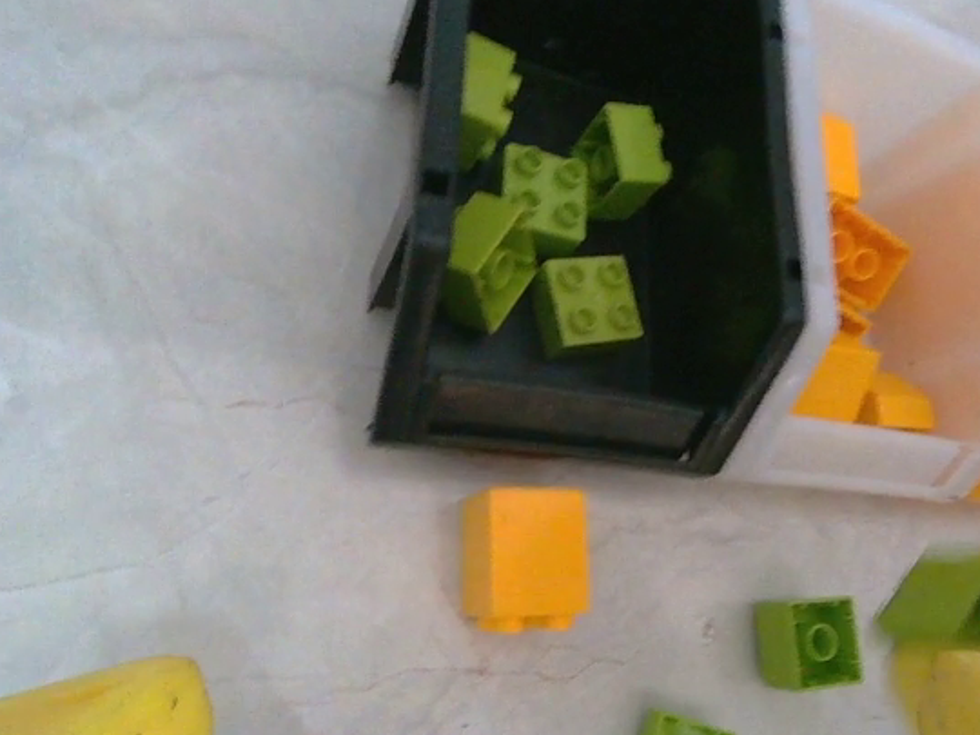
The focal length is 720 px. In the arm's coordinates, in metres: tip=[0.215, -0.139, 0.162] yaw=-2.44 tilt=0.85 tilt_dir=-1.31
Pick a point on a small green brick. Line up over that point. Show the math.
Small green brick: pixel (808, 641)
Spot straight below the gripper: (357, 662)
Gap right in the image ≈ 0.156 m
Gap up in the image ≈ 0.005 m
Image right, in the arm's axes = (cos(yaw), sin(yaw)) = (cos(-2.44), sin(-2.44)) = (-0.764, -0.645)
Image up, in the arm's axes = (-sin(yaw), cos(yaw)) = (0.645, -0.764)
Move = gap right · image right + gap up · image up = 0.156 · (-0.764, -0.645) + 0.005 · (0.645, -0.764) = (-0.116, -0.104) m
Target = tip + move = (0.215, -0.139) + (-0.116, -0.104) = (0.099, -0.243) m
Distance to move = √((-0.116)² + (-0.104)²) = 0.156 m
Lined up to begin with (within 0.02 m)? 0.156 ≥ 0.02, so no
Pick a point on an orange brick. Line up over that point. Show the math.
Orange brick: pixel (525, 558)
Spot straight below the gripper: (357, 662)
Gap right in the image ≈ 0.041 m
Gap up in the image ≈ 0.030 m
Image right, in the arm's axes = (cos(yaw), sin(yaw)) = (cos(-2.44), sin(-2.44)) = (-0.764, -0.645)
Image up, in the arm's axes = (-sin(yaw), cos(yaw)) = (0.645, -0.764)
Move = gap right · image right + gap up · image up = 0.041 · (-0.764, -0.645) + 0.030 · (0.645, -0.764) = (-0.012, -0.049) m
Target = tip + move = (0.215, -0.139) + (-0.012, -0.049) = (0.203, -0.188) m
Distance to move = √((-0.012)² + (-0.049)²) = 0.050 m
Lined up to begin with (within 0.02 m)? 0.050 ≥ 0.02, so no
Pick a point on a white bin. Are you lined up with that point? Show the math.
White bin: pixel (931, 204)
Spot straight below the gripper: (357, 662)
Gap right in the image ≈ 0.225 m
Gap up in the image ≈ 0.189 m
Image right, in the arm's axes = (cos(yaw), sin(yaw)) = (cos(-2.44), sin(-2.44)) = (-0.764, -0.645)
Image up, in the arm's axes = (-sin(yaw), cos(yaw)) = (0.645, -0.764)
Move = gap right · image right + gap up · image up = 0.225 · (-0.764, -0.645) + 0.189 · (0.645, -0.764) = (-0.050, -0.290) m
Target = tip + move = (0.215, -0.139) + (-0.050, -0.290) = (0.165, -0.429) m
Distance to move = √((-0.050)² + (-0.290)²) = 0.294 m
Lined up (within 0.02 m)? 0.294 ≥ 0.02, so no
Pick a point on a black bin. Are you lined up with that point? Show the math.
Black bin: pixel (558, 418)
Spot straight below the gripper: (357, 662)
Gap right in the image ≈ 0.048 m
Gap up in the image ≈ 0.072 m
Image right, in the arm's axes = (cos(yaw), sin(yaw)) = (cos(-2.44), sin(-2.44)) = (-0.764, -0.645)
Image up, in the arm's axes = (-sin(yaw), cos(yaw)) = (0.645, -0.764)
Move = gap right · image right + gap up · image up = 0.048 · (-0.764, -0.645) + 0.072 · (0.645, -0.764) = (0.010, -0.086) m
Target = tip + move = (0.215, -0.139) + (0.010, -0.086) = (0.225, -0.225) m
Distance to move = √(0.010² + (-0.086)²) = 0.087 m
Lined up (within 0.02 m)? 0.087 ≥ 0.02, so no
